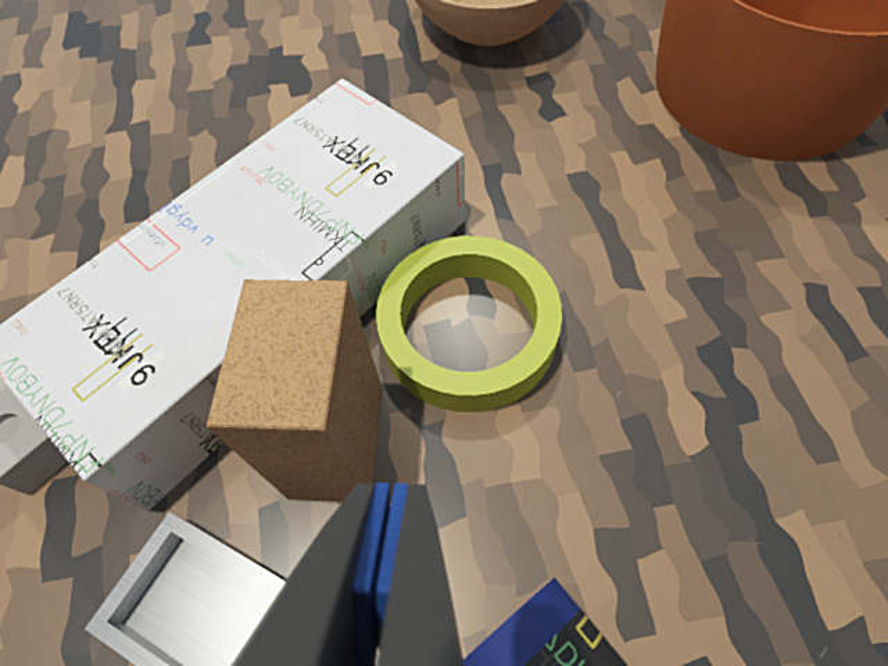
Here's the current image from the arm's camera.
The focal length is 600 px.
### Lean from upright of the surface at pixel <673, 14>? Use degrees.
2

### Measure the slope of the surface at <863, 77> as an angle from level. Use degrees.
88

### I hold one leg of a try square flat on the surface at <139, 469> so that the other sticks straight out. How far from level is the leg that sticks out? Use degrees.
0

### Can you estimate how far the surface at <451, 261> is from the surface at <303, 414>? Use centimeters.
17

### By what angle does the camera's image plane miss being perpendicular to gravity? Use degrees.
29

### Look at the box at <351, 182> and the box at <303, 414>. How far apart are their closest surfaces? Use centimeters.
1

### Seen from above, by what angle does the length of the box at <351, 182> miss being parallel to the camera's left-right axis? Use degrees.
48

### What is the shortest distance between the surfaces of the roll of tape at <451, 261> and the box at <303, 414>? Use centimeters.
1

